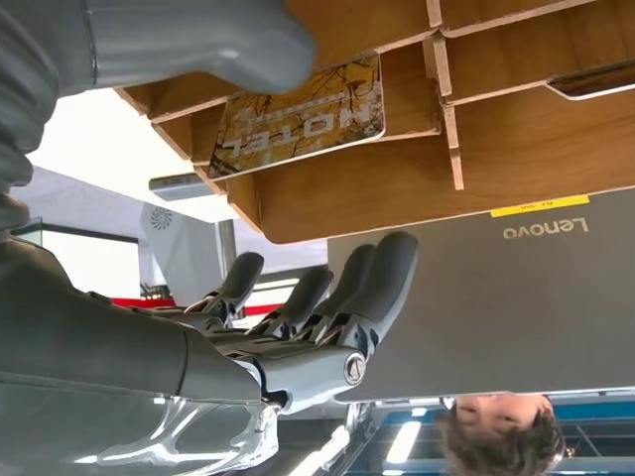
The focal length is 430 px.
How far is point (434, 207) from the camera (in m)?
0.200
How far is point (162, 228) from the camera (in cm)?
159.4
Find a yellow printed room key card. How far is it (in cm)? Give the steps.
Location: (293, 126)
Edges: (217, 138), (382, 95)
Apparent size = √((382 − 217)² + (138 − 95)²) = 171 px
Actual size ≈ 5.6 cm
Distance from the camera = focal length × actual size / apparent size = 430 × 5.6 / 171 = 14.1 cm
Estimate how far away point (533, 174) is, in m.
0.189
